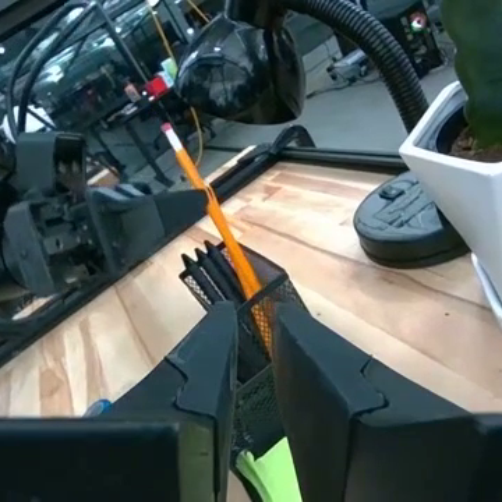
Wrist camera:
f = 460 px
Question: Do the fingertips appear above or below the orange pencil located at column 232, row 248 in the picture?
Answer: below

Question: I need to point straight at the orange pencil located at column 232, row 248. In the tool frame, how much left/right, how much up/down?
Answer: 0.2 centimetres to the left, then 5.6 centimetres down

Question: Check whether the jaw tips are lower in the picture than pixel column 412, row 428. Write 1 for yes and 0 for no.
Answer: 0

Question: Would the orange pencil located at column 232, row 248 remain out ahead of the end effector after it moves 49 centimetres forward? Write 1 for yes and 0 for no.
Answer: 0

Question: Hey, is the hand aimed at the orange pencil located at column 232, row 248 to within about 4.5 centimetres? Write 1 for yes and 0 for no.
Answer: 0

